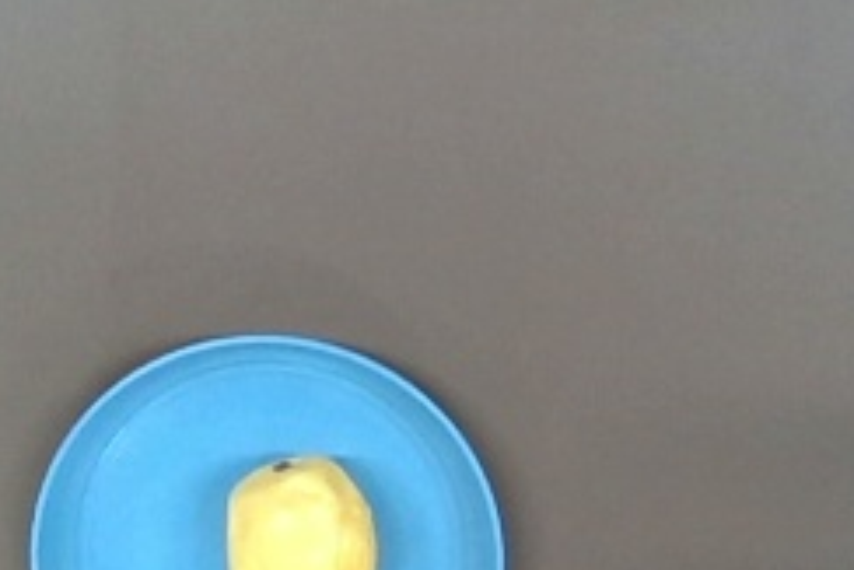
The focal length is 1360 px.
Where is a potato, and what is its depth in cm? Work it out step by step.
Location: (299, 561)
Edges: (229, 561), (376, 561)
Size in pixels = 376 - 229 = 147 px
Actual size ~ 6.0 cm
Distance from the camera = focal length * actual size / size in pixels = 1360 * 6.0 / 147 = 55.5 cm
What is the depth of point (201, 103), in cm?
55.5
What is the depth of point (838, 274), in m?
0.565
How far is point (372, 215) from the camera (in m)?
0.563
